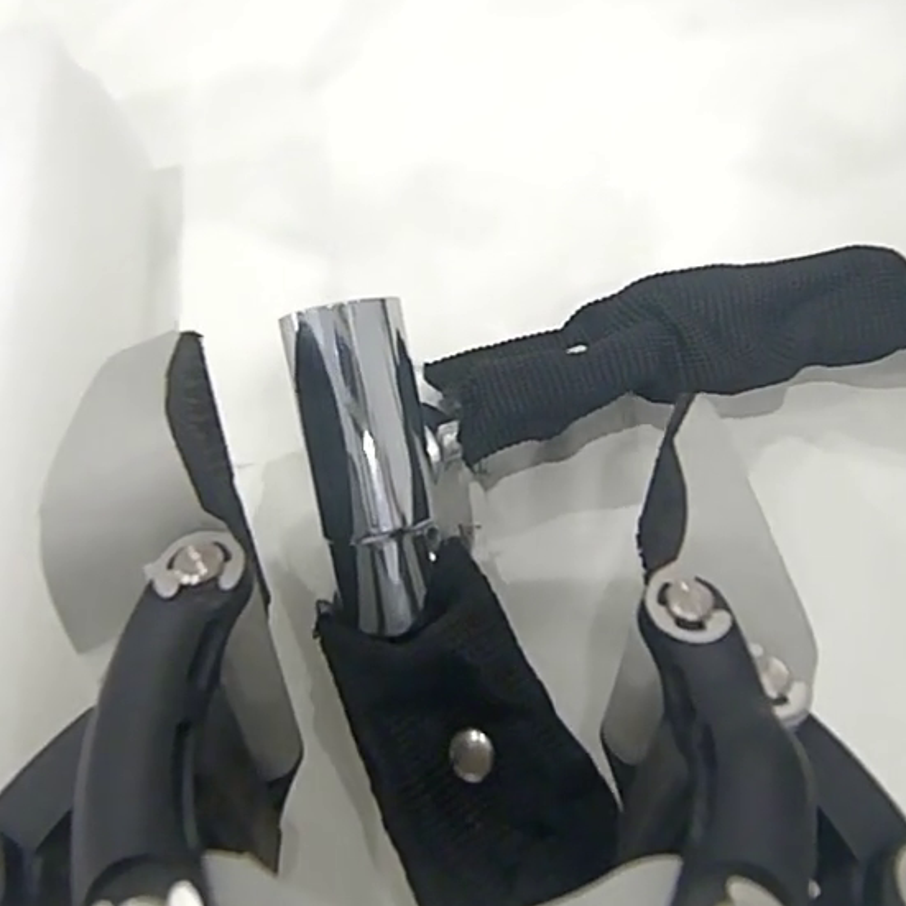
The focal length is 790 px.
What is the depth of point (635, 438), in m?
0.152
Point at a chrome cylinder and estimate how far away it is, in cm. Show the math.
Position in the image: (360, 453)
Opposite edges: (340, 303), (407, 631)
Span in the image = sqrt((407 - 340)^2 + (631 - 303)^2) = 335 px
Real span: about 4.7 cm
Depth = focal length * real span / span in the image = 790 * 4.7 / 335 = 11.1 cm
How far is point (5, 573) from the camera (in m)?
0.128
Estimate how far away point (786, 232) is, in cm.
16.6
